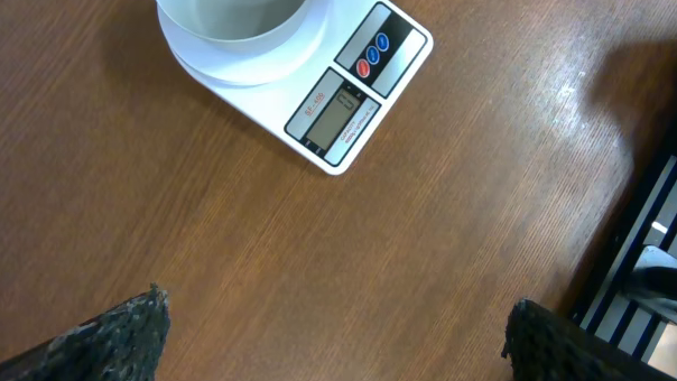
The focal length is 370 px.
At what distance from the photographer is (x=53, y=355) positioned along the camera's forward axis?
62 millimetres

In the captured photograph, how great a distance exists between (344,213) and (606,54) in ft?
0.930

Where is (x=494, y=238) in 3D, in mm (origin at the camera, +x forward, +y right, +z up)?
(314, 136, -41)

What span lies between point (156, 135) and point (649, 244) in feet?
1.433

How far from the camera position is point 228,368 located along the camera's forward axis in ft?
1.005

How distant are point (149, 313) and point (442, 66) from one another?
0.314 m

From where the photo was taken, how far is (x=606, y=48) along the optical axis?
329 mm

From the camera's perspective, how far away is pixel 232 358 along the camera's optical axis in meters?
0.307

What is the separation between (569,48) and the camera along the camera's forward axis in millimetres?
329

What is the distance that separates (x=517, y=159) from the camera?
1.050 ft

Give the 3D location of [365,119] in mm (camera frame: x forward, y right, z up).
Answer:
(309, 23, 61)

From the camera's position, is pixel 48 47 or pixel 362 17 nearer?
pixel 362 17

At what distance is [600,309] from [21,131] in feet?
1.728

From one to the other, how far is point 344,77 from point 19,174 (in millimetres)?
301

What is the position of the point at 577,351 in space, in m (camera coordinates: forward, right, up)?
(0.071, 0.048, -0.032)

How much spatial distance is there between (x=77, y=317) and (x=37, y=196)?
0.113 metres

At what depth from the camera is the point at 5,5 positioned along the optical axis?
34.1cm

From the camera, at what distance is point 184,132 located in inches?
12.85

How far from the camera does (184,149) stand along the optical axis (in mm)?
325
